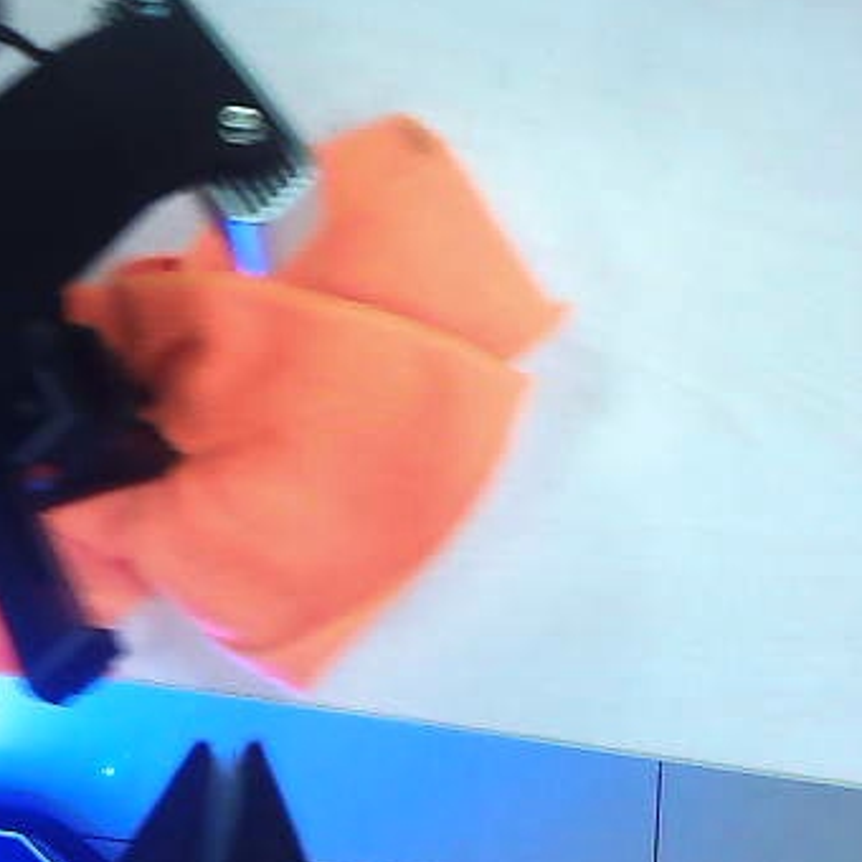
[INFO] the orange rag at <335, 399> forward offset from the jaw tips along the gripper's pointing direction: 201 mm
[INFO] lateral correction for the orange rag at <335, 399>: 6 mm right
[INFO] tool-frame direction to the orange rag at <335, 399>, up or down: down
